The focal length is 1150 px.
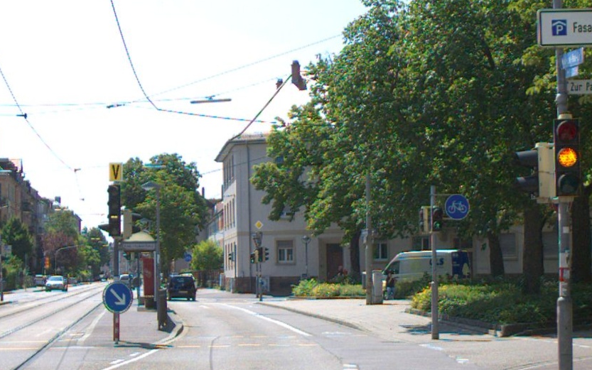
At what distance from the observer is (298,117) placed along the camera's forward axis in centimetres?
7583

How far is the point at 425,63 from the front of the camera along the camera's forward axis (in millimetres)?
30817

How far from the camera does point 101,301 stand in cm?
2408

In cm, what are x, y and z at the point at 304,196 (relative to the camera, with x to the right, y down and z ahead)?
(60, 76, 8005)

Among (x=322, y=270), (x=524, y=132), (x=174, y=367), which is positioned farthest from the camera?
(x=322, y=270)

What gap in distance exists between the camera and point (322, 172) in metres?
70.2

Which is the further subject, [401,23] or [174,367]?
[401,23]

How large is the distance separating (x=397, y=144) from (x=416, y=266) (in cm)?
3174

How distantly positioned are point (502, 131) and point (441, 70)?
88.1 inches

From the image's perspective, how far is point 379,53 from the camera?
3290 centimetres

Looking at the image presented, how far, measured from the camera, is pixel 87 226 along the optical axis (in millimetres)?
24554

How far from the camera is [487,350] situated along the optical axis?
24344 millimetres

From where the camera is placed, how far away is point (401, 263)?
64.5 metres

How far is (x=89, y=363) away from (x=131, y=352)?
10.5 feet

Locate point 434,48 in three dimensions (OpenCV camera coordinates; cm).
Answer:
(385, -360, 3239)

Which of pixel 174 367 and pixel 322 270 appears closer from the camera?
pixel 174 367

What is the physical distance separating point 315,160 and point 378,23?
38104mm

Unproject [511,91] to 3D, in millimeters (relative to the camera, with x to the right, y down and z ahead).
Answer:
(5613, -2294, 30389)

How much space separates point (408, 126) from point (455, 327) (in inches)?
217

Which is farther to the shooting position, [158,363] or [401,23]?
[401,23]

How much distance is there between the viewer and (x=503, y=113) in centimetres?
3199

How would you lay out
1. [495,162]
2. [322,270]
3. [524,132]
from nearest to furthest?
[524,132] → [495,162] → [322,270]

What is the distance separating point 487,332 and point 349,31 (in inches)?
386
